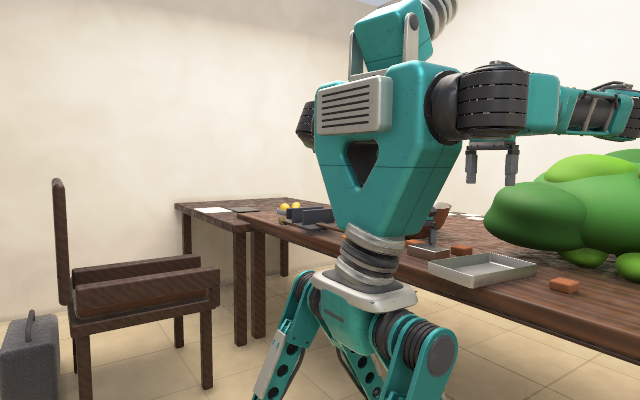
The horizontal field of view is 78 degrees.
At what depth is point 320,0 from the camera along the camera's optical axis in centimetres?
365.6

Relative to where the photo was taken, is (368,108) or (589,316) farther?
(589,316)

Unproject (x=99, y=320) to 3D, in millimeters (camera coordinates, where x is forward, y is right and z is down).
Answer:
(1537, -850, 465)

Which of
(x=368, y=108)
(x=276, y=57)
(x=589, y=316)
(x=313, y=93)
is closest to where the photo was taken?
(x=368, y=108)

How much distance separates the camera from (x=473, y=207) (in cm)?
323.4

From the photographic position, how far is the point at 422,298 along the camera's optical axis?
3.062 metres

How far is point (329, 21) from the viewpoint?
12.240 feet

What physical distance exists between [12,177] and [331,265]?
2.653m

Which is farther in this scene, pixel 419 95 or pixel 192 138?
pixel 192 138

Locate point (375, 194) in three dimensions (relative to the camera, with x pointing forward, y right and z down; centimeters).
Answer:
(69.1, 9.6, -1.0)

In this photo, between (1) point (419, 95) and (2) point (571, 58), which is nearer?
(1) point (419, 95)

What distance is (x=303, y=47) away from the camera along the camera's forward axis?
11.813 ft

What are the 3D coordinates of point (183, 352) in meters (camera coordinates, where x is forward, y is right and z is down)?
(2.175, -0.745, 0.833)

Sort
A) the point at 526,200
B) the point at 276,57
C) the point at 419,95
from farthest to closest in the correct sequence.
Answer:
the point at 276,57 → the point at 526,200 → the point at 419,95

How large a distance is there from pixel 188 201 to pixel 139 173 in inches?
16.39

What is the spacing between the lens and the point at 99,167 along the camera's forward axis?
2.780m

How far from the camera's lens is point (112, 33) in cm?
275.2

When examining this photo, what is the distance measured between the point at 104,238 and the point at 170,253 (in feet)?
1.568

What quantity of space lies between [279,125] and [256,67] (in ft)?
1.705

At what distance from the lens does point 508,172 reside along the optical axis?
0.922 metres

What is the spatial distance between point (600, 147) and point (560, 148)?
234 mm

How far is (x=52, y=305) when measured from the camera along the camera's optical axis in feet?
8.849

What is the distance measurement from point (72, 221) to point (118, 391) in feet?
4.584
